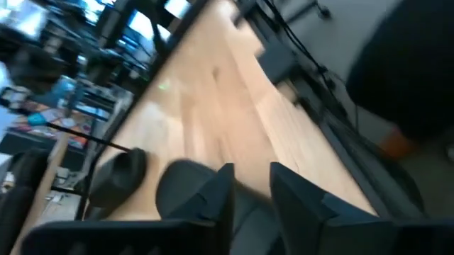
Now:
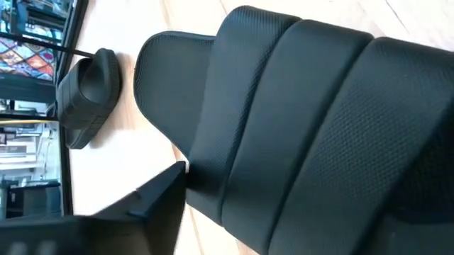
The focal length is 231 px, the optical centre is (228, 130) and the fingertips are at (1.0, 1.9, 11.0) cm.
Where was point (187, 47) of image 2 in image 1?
[198, 177]
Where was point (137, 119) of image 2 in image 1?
[149, 208]
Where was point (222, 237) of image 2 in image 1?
out of view
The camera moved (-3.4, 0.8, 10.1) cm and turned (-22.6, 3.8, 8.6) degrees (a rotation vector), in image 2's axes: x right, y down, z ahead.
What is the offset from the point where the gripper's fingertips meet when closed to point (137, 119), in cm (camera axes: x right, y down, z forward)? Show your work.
In image 1: (149, 208)
Lens distortion: small
Without the rotation = (149, 208) rotated by (22.6, -3.8, -8.6) degrees = (142, 127)
Parallax in y = 127 − 119 = 8 px, too small to triangulate
Depth ≈ 27.5 cm
Right of the camera ≈ -11.0 cm
Down from the camera ≈ -1.3 cm
From the fingertips = (right, down, depth) − fingertips = (-11.0, -1.3, 27.5) − (1.0, 1.9, 11.0) = (-12.0, -3.2, 16.5) cm
Is that point where the fingertips would close? no
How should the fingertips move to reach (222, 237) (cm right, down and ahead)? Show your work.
In image 1: out of view, so can't triangulate
Depth ≈ 16.7 cm
Right of the camera ≈ -0.5 cm
Down from the camera ≈ 7.9 cm
From the fingertips = (right, down, depth) − fingertips = (-0.5, 7.9, 16.7) − (1.0, 1.9, 11.0) = (-1.5, 6.0, 5.7) cm
Is that point where the fingertips would close? no
